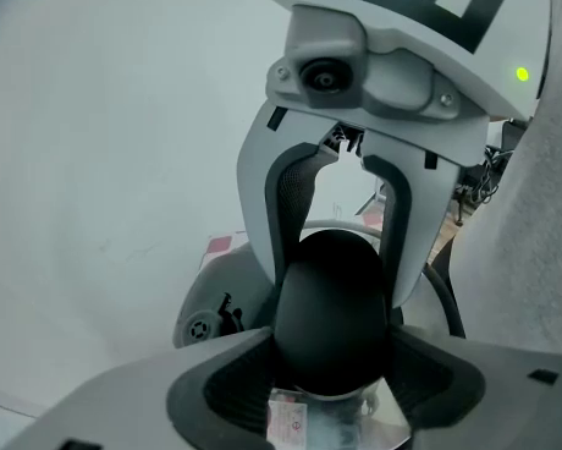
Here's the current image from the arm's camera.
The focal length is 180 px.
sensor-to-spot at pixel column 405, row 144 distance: 78 mm
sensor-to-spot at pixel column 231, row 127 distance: 549 mm
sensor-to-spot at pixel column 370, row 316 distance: 74 mm
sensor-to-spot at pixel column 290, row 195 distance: 123 mm
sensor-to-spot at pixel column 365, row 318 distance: 74 mm
